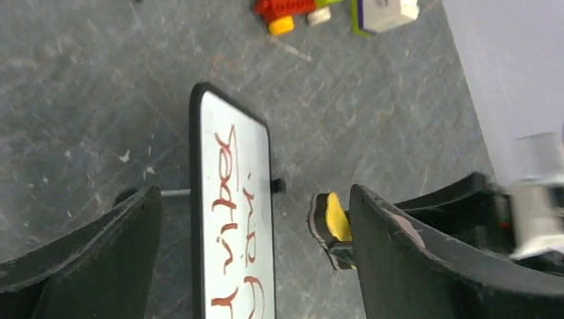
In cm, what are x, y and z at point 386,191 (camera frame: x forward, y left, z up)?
(56.3, -13.9, -4.2)

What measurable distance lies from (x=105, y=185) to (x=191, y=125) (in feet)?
0.529

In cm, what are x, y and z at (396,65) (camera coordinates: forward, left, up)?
(59.9, -16.4, 13.7)

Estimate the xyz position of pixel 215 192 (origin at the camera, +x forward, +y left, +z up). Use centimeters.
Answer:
(23.2, 3.8, -1.8)

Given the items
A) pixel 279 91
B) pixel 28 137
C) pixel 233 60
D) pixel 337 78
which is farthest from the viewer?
pixel 337 78

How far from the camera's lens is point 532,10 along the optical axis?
0.645 m

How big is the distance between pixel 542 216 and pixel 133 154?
1.001 feet

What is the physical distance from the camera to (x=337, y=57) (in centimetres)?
52.1

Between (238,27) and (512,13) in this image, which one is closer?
(238,27)

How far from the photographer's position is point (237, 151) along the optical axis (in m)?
0.285

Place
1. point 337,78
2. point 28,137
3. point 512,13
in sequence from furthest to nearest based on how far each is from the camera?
point 512,13 > point 337,78 > point 28,137

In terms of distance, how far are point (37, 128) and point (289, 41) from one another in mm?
283

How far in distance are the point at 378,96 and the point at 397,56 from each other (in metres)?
0.081

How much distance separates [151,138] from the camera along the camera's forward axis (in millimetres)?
361

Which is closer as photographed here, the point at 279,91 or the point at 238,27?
the point at 238,27

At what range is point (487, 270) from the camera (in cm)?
7.5

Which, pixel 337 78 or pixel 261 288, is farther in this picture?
pixel 337 78

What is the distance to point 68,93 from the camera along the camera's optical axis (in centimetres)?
31.9

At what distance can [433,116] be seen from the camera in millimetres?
649

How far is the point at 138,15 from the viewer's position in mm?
359

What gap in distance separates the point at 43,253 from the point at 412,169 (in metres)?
0.570

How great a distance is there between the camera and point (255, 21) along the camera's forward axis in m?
0.442

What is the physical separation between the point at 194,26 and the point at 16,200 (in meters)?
0.221
